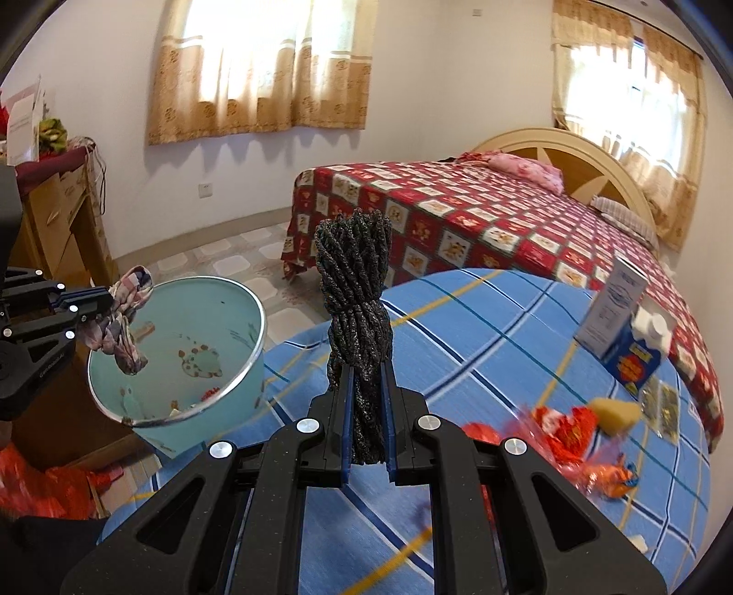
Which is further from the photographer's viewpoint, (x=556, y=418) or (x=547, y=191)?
(x=547, y=191)

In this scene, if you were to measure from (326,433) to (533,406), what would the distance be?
0.229 metres

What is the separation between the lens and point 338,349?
0.409 ft

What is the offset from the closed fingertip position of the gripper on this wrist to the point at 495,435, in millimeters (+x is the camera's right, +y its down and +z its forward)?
(94, 60, 41)

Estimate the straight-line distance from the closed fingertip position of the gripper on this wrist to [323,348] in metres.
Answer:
0.132

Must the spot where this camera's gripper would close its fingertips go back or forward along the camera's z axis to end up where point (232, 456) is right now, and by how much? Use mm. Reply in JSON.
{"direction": "back", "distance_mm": 70}

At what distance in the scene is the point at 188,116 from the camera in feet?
3.430

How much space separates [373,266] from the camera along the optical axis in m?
0.138

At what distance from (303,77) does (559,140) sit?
2.021 meters

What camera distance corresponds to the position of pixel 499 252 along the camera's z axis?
58.4 centimetres

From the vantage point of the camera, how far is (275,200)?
1840 millimetres

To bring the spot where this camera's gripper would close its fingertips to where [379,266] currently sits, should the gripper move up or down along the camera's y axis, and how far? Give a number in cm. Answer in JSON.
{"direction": "up", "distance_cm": 5.3}

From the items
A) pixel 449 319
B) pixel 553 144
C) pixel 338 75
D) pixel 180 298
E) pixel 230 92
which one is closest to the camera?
pixel 449 319

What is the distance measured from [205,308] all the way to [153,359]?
0.116 meters

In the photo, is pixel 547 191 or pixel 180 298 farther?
pixel 547 191

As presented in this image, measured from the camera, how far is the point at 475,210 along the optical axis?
0.710m

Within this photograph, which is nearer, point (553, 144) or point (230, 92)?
point (230, 92)

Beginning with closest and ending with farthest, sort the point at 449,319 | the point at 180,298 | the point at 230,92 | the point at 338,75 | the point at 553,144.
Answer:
the point at 449,319
the point at 180,298
the point at 230,92
the point at 338,75
the point at 553,144

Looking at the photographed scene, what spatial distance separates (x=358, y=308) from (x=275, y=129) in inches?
69.16

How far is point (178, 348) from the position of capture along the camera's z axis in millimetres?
358

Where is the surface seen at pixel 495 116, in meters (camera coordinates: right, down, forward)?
(1.220, -1.678, 1.977)

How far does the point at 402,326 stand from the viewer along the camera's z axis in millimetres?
276

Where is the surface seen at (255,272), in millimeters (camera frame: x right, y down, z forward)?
(-557, -149, 1408)

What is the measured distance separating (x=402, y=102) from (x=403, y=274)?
2.117m

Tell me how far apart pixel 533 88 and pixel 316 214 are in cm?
231.3

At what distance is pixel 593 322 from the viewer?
278 millimetres

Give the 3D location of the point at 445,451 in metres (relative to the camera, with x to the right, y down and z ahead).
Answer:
(0.021, 0.037, 0.061)
